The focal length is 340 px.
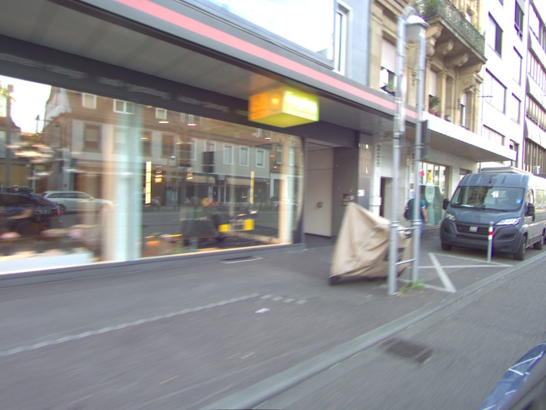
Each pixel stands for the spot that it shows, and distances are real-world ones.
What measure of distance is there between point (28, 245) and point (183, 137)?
4.92m

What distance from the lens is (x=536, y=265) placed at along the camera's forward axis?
885cm

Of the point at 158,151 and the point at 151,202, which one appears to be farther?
the point at 158,151

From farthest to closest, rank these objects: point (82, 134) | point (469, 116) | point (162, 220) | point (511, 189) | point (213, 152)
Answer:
point (469, 116) > point (213, 152) > point (511, 189) > point (82, 134) > point (162, 220)

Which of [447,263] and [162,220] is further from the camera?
[162,220]

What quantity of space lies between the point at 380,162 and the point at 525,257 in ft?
15.1

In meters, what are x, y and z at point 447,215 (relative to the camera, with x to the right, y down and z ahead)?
(5.46, 0.30, 11.10)

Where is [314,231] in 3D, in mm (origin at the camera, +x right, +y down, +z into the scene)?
(1516, 955, 12674)

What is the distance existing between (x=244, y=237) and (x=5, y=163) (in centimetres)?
1980

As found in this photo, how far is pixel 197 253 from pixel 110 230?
5.68 feet

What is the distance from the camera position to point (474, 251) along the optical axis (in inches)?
419

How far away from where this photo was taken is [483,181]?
36.0 feet

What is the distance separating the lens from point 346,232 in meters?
5.86

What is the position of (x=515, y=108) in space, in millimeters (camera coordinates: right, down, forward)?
(17445, -6741, 25803)

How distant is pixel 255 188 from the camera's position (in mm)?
14987

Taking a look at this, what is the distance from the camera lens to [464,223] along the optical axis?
10.2 metres

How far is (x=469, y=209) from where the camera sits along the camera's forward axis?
10284 millimetres

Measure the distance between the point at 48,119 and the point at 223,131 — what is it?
168 inches

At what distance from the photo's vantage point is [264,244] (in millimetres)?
8358

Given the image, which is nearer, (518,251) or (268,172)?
(518,251)

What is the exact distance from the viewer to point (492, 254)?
9639mm

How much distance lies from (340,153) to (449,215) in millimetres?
3859

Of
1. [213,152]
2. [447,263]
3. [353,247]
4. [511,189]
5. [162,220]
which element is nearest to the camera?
[353,247]
